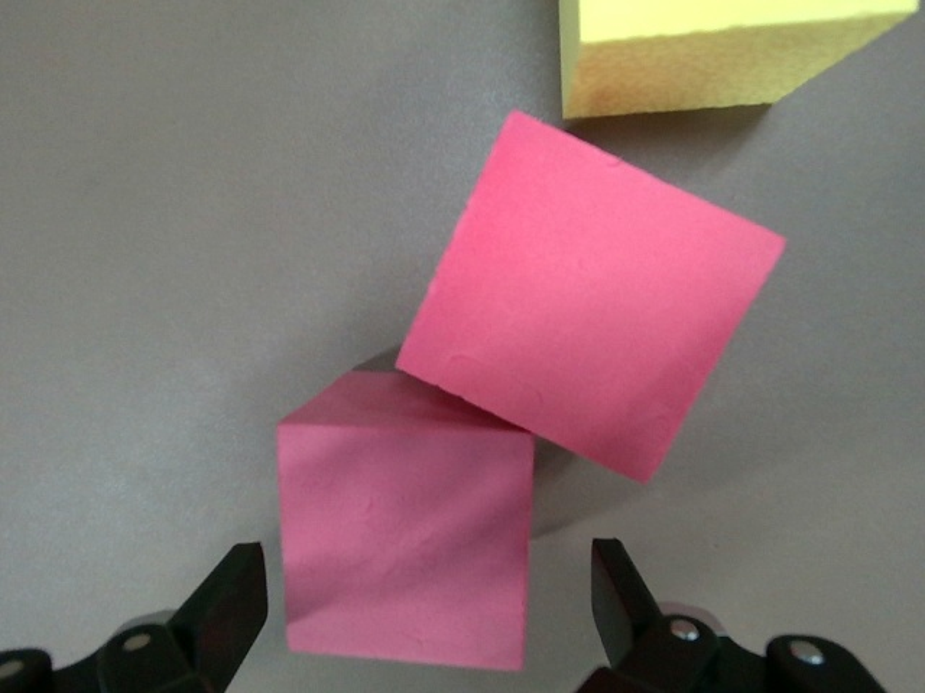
Which way along the left-right axis of the frame is the hand from the pink block at (x=593, y=289)? Answer: Left.
Looking at the picture, is the yellow block at (x=638, y=57) to the right or to the left of the fingertips? Answer: Right.
